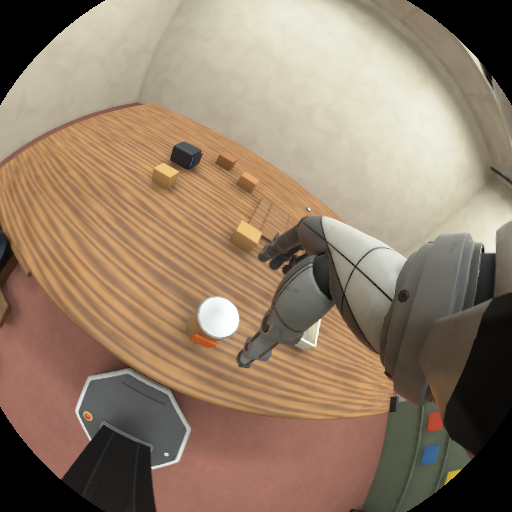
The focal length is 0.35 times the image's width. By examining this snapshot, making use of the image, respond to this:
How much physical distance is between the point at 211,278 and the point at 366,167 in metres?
3.164

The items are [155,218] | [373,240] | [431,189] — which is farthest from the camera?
[431,189]

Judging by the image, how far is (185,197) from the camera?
48.9cm

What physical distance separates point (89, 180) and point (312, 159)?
3.011m

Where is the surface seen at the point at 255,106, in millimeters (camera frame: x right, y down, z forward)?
(-8, -2387, 2162)

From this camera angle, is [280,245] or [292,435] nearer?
[280,245]

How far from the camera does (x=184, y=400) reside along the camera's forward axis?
2.454 feet

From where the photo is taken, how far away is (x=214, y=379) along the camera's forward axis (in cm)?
28.5

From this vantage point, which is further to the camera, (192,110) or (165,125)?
(192,110)

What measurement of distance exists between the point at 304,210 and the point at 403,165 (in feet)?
9.500

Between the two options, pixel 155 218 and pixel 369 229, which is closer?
pixel 155 218

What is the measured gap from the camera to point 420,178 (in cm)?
202.4

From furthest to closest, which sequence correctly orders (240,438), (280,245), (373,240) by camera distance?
(240,438)
(280,245)
(373,240)

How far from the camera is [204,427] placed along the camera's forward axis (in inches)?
27.22

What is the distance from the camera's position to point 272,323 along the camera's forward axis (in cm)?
10.3

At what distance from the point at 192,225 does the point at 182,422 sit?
33.60 inches

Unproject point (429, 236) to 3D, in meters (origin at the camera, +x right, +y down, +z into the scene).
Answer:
(3.740, -0.420, 2.552)

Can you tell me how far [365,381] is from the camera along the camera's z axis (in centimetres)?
46.2

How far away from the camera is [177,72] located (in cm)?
176.8

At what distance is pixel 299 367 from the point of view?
1.267 feet

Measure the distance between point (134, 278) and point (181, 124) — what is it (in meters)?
0.900

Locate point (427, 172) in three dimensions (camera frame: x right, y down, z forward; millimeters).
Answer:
(3056, -1488, 1882)

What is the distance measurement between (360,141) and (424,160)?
1.298 meters
